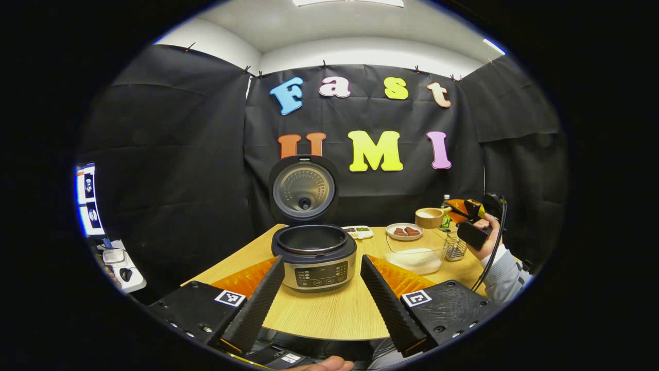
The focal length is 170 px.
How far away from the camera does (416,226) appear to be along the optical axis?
79.5 centimetres

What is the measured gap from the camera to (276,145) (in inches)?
40.88

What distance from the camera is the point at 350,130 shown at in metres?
1.01

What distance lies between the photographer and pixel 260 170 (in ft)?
3.35

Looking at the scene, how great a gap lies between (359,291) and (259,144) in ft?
3.54

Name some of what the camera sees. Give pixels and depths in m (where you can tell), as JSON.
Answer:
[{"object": "chopstick holder", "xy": [455, 248], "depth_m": 0.416}, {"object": "clear rice container", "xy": [419, 257]}, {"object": "table", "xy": [334, 312]}, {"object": "rice cooker", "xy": [314, 255], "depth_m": 0.335}]

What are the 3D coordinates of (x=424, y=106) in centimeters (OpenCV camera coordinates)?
(69.8, -66.7, 91.3)

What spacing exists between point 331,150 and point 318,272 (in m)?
0.85

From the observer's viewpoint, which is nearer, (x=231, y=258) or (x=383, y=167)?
(x=231, y=258)

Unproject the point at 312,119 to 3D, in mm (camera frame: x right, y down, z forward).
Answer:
(-110, -513, 1022)

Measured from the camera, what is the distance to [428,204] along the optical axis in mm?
955

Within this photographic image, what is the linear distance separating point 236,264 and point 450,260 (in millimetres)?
770

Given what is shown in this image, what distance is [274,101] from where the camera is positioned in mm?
1020

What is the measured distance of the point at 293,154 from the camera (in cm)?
103.7

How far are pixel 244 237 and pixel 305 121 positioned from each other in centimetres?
99.5

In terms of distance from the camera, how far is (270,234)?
2.575 ft

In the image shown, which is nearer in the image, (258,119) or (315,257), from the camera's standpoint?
(315,257)

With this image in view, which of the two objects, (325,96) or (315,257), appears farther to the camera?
(325,96)
